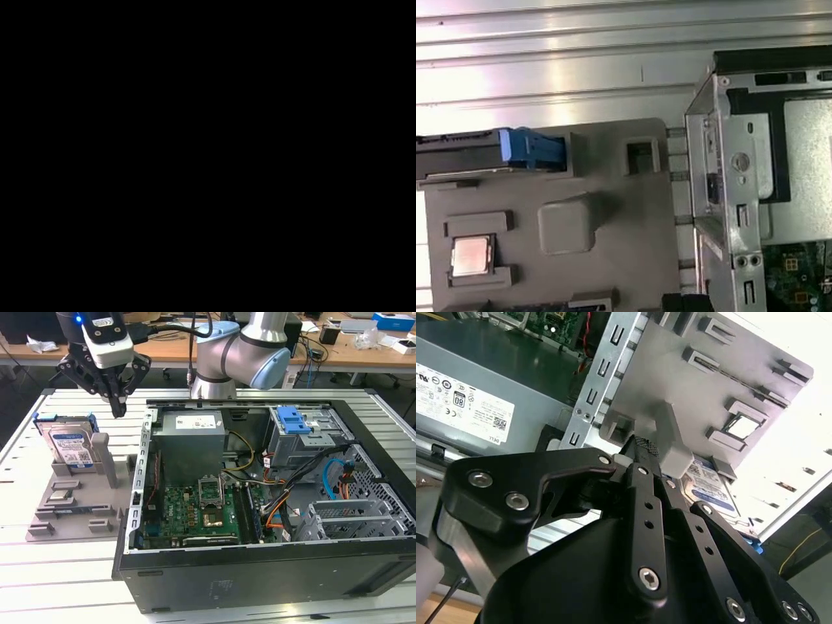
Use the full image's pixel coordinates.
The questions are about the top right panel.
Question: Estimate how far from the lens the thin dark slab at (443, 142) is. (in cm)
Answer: 23.0cm

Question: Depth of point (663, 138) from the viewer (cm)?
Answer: 37.2cm

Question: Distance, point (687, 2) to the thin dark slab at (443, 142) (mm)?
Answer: 258mm

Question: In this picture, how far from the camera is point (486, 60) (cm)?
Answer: 39.2cm

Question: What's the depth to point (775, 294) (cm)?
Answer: 34.8cm

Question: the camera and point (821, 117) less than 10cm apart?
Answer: no

